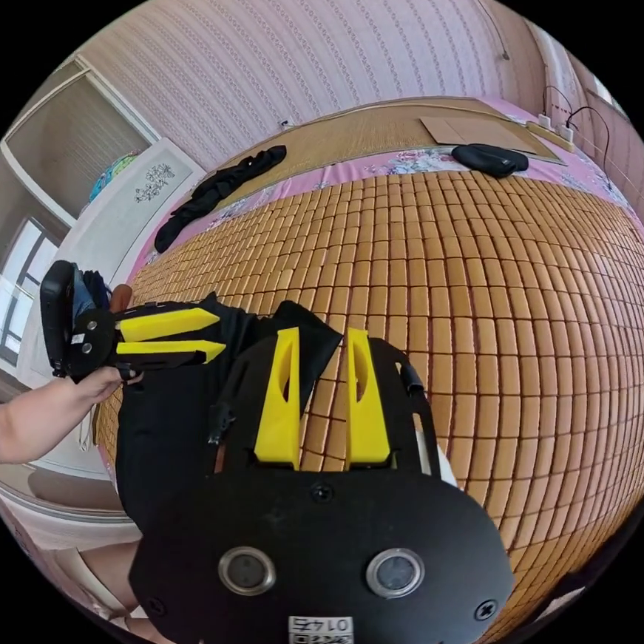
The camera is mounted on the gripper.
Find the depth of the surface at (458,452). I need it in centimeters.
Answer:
13.2 centimeters
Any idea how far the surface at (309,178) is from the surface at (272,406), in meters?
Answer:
0.539 meters
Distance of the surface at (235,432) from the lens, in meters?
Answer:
0.062 meters
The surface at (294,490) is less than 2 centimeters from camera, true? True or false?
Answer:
false
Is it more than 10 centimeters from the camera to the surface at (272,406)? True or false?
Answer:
false
